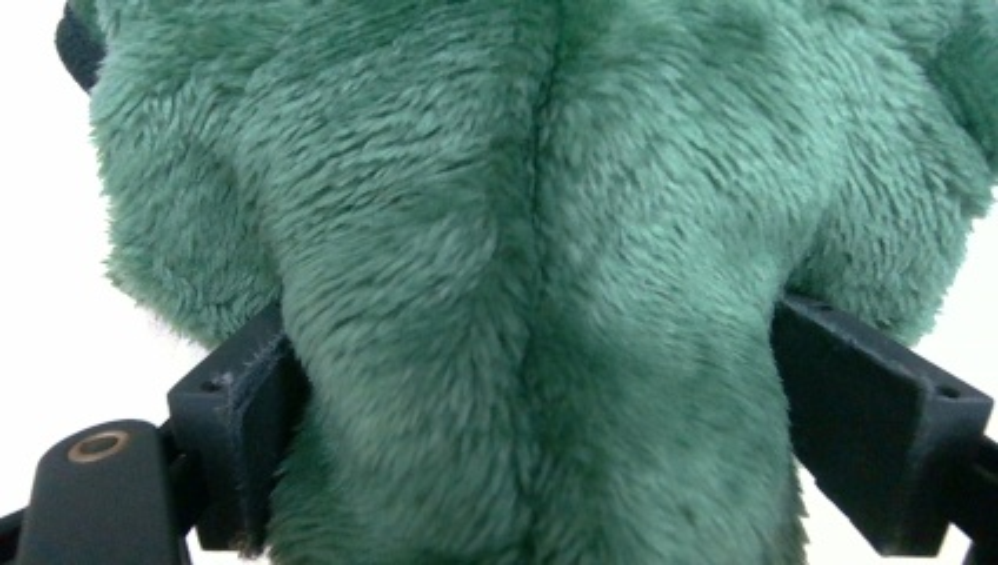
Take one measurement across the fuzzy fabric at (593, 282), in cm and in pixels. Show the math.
Real span: about 13.5 cm
Endpoints: (118, 282), (947, 282)
Span in the image = 947 - 118 = 829 px
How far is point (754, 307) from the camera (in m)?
0.07
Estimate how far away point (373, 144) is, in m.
0.07
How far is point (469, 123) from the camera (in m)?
0.07
